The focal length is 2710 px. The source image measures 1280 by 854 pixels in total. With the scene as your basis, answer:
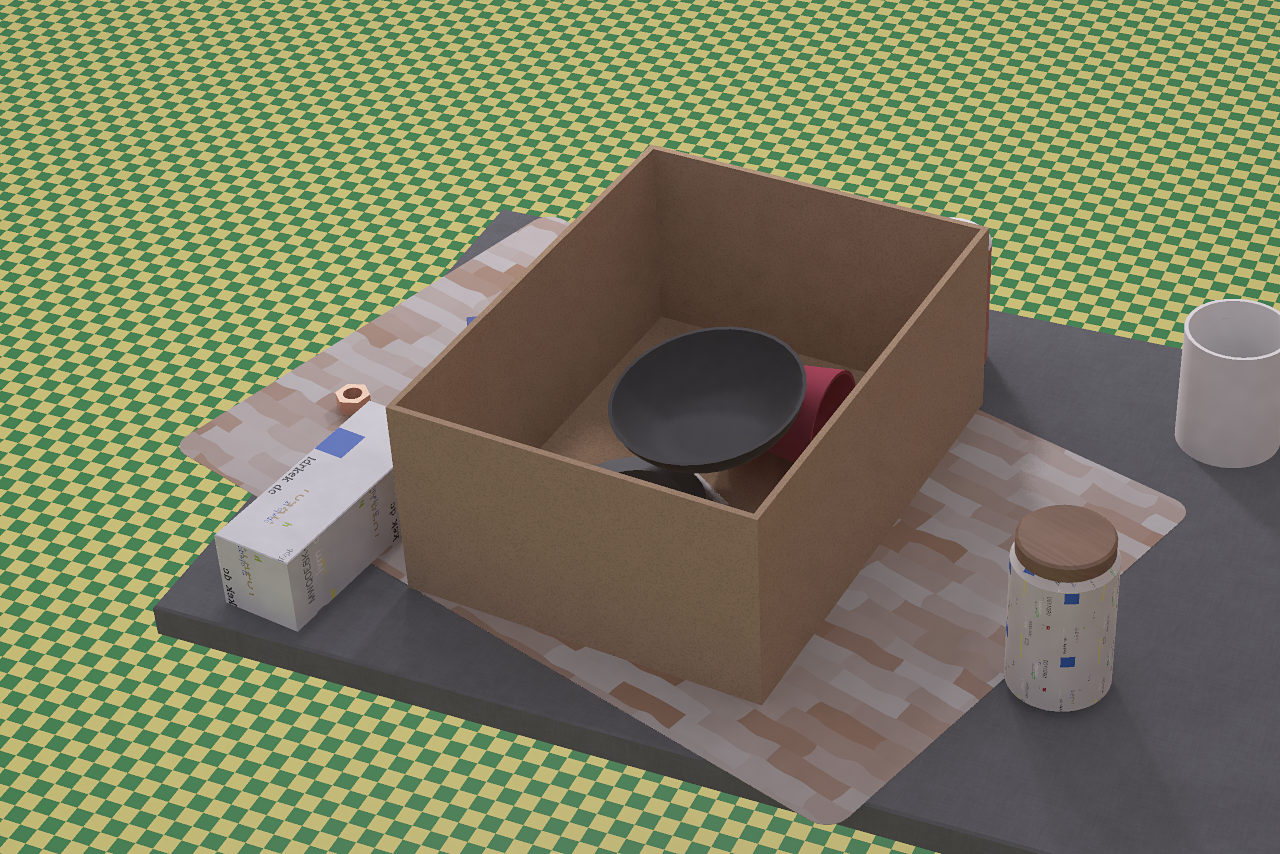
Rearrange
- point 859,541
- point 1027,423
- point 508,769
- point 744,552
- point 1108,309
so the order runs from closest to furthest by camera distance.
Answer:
point 744,552 < point 859,541 < point 1027,423 < point 508,769 < point 1108,309

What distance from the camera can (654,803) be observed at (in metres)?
2.797

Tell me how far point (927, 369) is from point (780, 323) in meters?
0.226

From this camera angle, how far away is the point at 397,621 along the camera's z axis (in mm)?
2026

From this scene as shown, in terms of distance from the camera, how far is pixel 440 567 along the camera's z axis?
202.5 cm

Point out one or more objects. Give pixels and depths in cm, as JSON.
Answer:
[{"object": "jar", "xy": [1062, 608], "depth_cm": 184.9}, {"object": "box", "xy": [314, 525], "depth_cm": 201.5}]

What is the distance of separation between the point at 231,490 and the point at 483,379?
4.087ft

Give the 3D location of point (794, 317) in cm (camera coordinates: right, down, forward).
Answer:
(12.8, -9.1, 225.0)

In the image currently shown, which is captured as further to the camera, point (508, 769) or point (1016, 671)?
point (508, 769)

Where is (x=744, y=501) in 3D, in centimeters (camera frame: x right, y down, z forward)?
(8.2, 5.8, 211.6)

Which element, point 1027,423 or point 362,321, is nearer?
point 1027,423

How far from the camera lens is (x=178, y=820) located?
9.215 ft

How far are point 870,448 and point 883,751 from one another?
235 mm

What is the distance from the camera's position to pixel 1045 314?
11.369 feet

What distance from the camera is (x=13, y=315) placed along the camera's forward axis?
357.2 centimetres

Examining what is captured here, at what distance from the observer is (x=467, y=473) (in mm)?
1951

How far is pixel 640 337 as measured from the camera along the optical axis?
7.538 ft

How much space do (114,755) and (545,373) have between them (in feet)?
3.163
